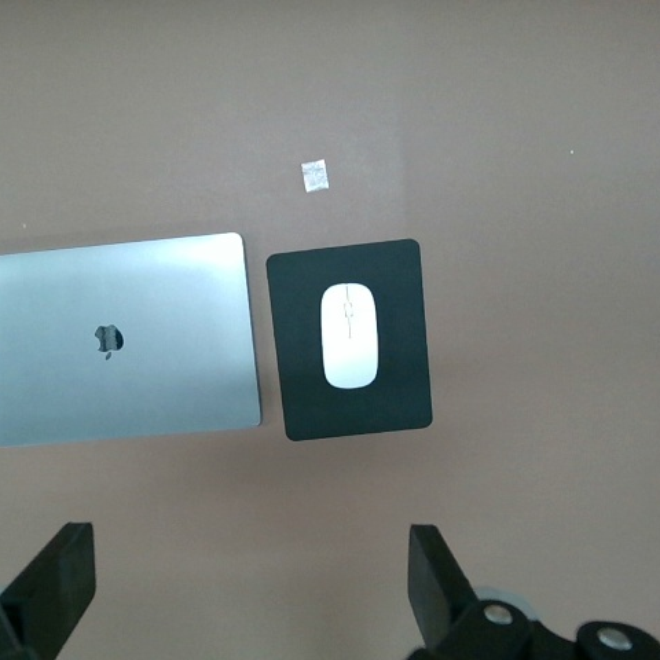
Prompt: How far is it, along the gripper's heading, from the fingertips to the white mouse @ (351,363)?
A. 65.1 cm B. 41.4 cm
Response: B

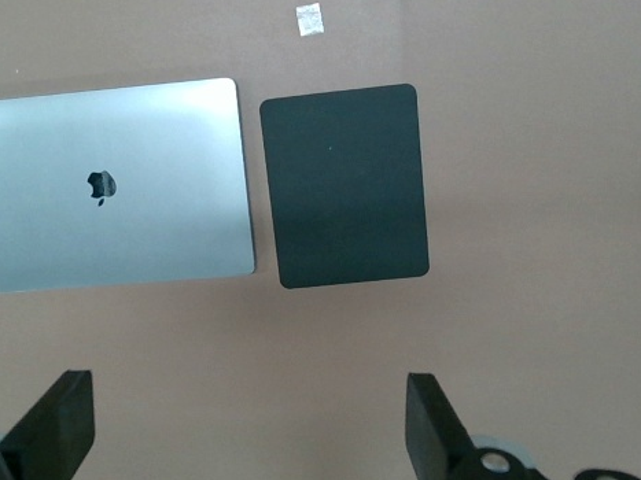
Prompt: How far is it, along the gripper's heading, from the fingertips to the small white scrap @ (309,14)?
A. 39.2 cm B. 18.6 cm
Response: A

